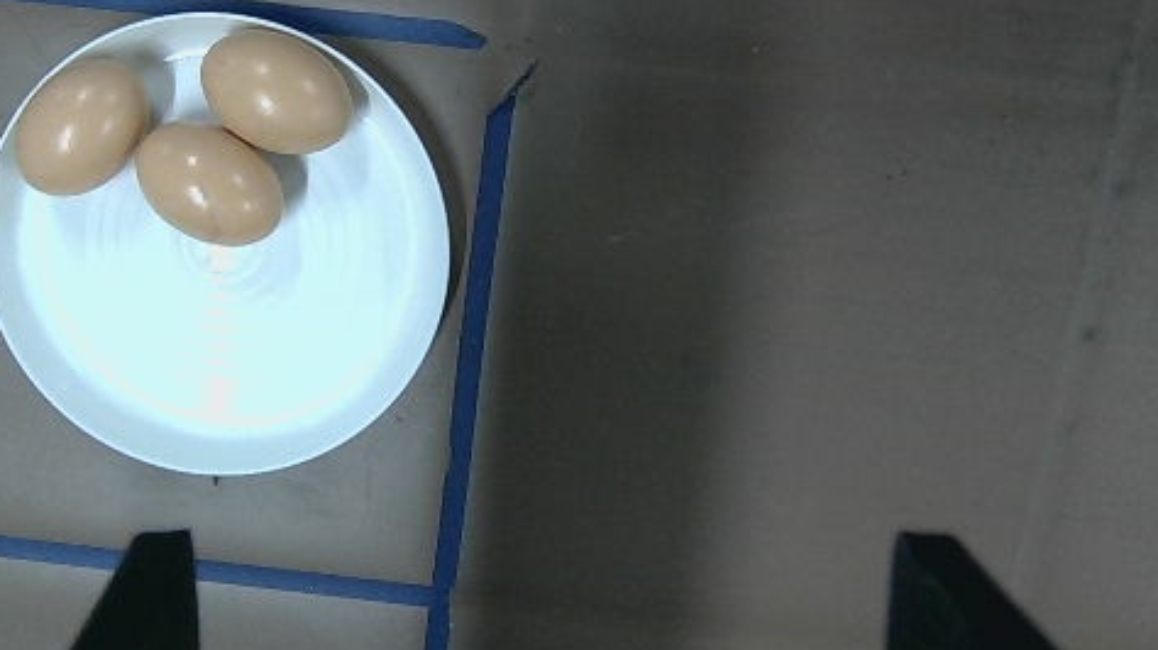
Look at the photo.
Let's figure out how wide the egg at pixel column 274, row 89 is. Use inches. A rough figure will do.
2in
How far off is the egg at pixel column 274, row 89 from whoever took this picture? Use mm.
Roughly 404mm from the viewpoint.
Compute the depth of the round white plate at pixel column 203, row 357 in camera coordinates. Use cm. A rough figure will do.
Roughly 46cm from the viewpoint.
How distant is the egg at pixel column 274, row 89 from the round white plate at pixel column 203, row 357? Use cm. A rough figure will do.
Roughly 12cm.
